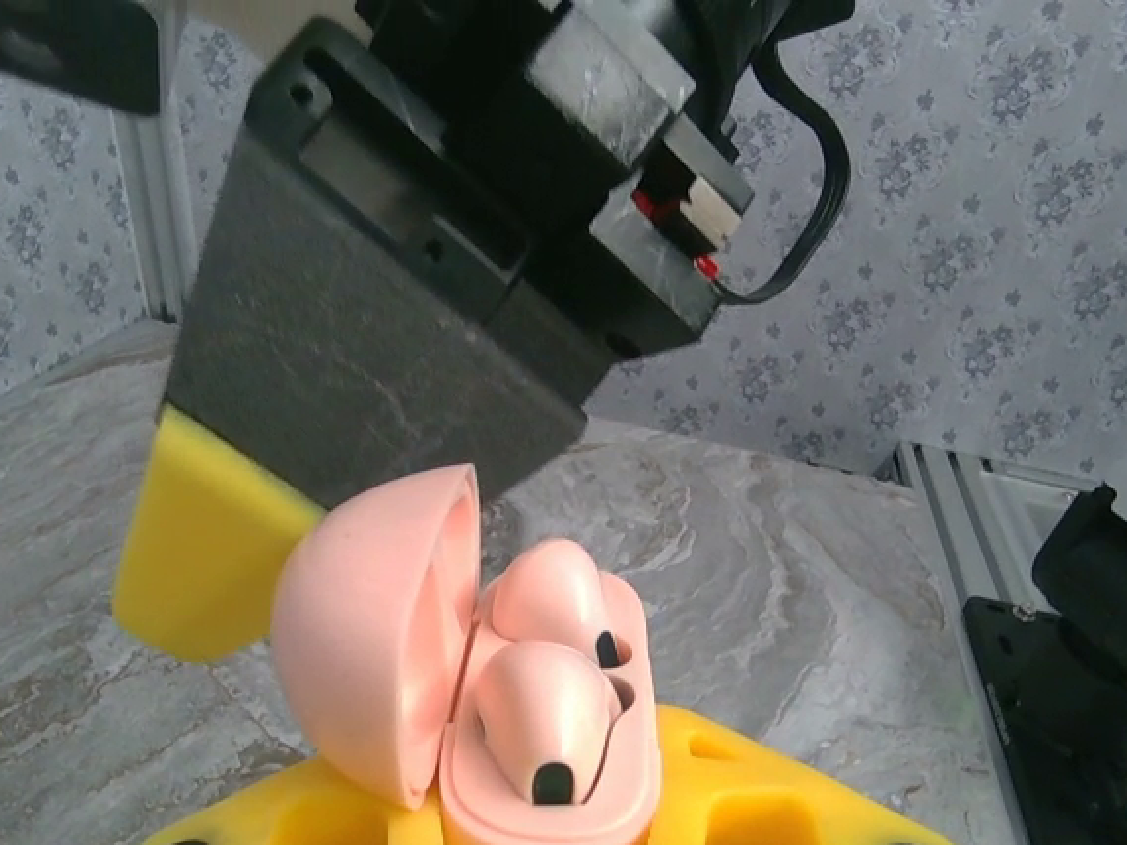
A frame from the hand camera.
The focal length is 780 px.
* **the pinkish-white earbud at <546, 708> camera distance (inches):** 2.6
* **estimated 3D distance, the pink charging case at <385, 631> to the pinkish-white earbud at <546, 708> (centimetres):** 1.5
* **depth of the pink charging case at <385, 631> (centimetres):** 6.2
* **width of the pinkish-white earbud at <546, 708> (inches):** 0.5
